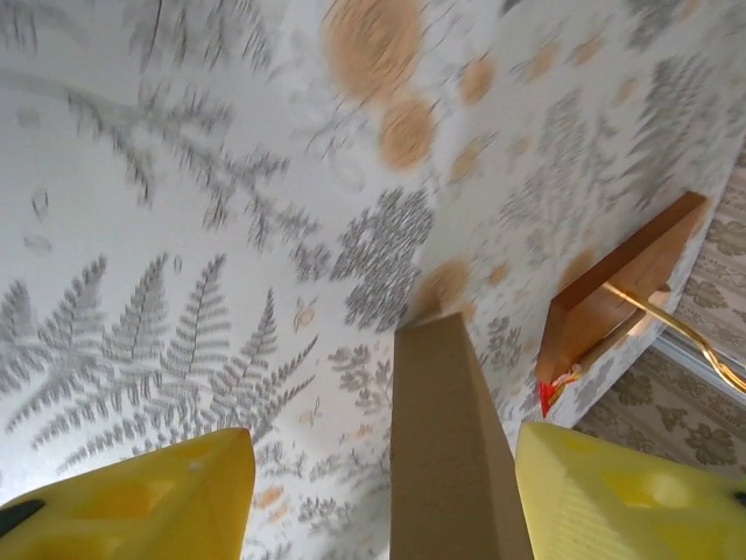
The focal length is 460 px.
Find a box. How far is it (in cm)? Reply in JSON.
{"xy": [449, 454], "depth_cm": 18.2}
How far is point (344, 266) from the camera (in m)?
0.204
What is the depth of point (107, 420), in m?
0.170
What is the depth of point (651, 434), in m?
0.756
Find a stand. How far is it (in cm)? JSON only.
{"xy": [619, 293], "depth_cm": 43.1}
